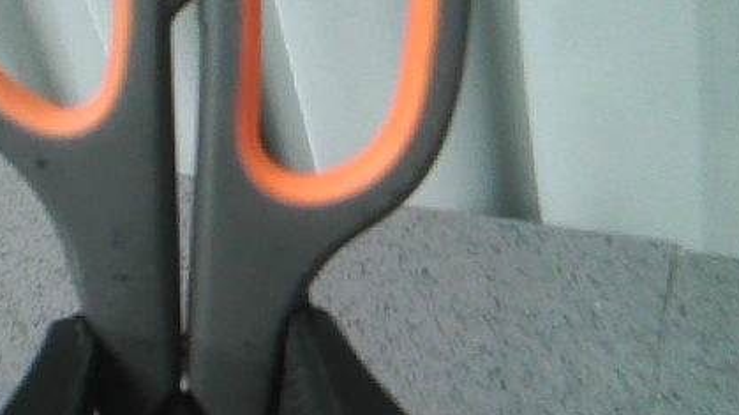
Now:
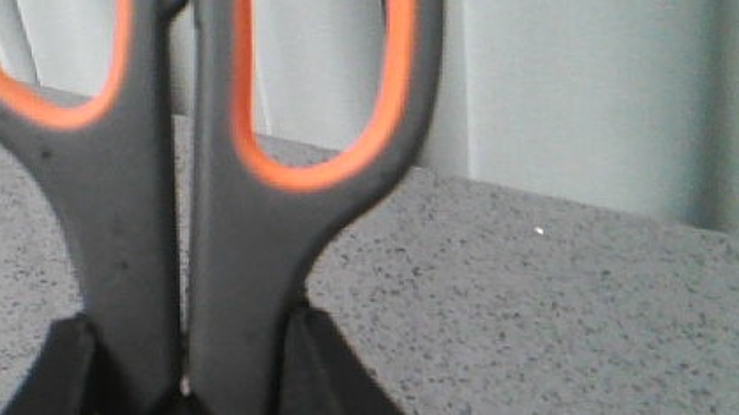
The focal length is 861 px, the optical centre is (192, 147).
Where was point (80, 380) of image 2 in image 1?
on the gripper
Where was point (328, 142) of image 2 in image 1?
hidden
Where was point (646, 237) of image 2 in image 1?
[465, 233]
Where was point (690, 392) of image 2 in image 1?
[496, 374]
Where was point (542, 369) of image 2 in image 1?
[384, 371]
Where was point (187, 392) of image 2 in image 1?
moved
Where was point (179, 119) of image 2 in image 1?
hidden
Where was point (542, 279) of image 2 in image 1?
[384, 286]
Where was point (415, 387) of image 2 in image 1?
hidden
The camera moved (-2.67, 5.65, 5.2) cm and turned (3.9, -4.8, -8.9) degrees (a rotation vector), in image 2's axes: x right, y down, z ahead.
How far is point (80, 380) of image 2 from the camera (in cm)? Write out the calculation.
In image 1: it moves with the camera, so can't triangulate
Depth by eye ~ 9.3 cm
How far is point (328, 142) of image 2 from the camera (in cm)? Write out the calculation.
In image 1: hidden, so can't triangulate
Depth by eye ~ 45.8 cm
